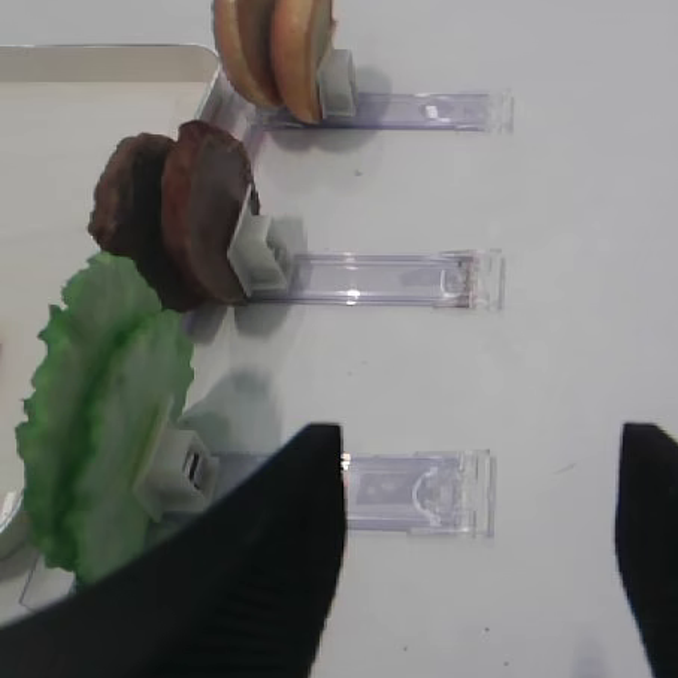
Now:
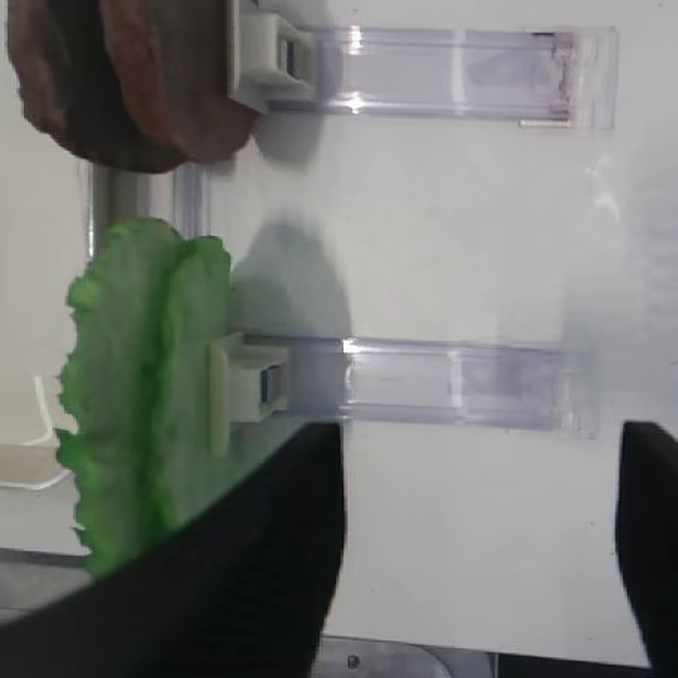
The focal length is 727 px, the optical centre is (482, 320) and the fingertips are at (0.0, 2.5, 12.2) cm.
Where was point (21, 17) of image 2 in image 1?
[113, 169]
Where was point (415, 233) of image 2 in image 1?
[347, 380]
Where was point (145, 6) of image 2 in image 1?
[193, 160]
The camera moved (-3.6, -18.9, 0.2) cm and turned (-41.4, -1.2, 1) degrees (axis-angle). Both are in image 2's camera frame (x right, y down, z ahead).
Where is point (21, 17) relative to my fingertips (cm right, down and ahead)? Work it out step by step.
Match in image 1: (113, 169)
Lens distortion: small
With the camera's turn undone = (113, 169) rotated by (41.4, 1.2, -1) degrees = (-98, -625)
Parallax in y = -625 − 17 = -642 px
Pixels from centre = -625 − 320 = -945 px
Depth = (focal length × move down − pixels from centre × move ahead) / parallax = (727 × (-18.9) − (-945) × 0.2) / (-642) = (-13740.3 − (-189)) / (-642) = -13551.3 / (-642) = 21.1 cm
Right of the camera = (x − centre x) × depth / focal length = (21 − 482) × 21.1 / 727 = -13.4 cm
Down from the camera = (y − centre y) × depth / focal length = (17 − 320) × 21.1 / 727 = -8.8 cm
From the fingertips = (right, down, depth) − fingertips = (-13.4, -8.8, 21.1) − (0.0, 2.5, 12.2) = (-13.4, -11.3, 8.9) cm
Between the fingers? no
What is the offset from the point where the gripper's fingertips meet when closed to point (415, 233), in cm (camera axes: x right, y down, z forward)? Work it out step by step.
Match in image 1: (347, 380)
Lens distortion: small
With the camera's turn undone = (347, 380) rotated by (41.4, 1.2, -1) degrees = (329, -217)
Parallax in y = -217 − 233 = -450 px
Pixels from centre = -217 − 320 = -537 px
Depth = (focal length × move down − pixels from centre × move ahead) / parallax = (727 × (-18.9) − (-537) × 0.2) / (-450) = (-13740.3 − (-107.4)) / (-450) = -13632.9 / (-450) = 30.3 cm
Right of the camera = (x − centre x) × depth / focal length = (415 − 482) × 30.3 / 727 = -2.8 cm
Down from the camera = (y − centre y) × depth / focal length = (233 − 320) × 30.3 / 727 = -3.6 cm
From the fingertips = (right, down, depth) − fingertips = (-2.8, -3.6, 30.3) − (0.0, 2.5, 12.2) = (-2.8, -6.1, 18.1) cm
Between the fingers? no
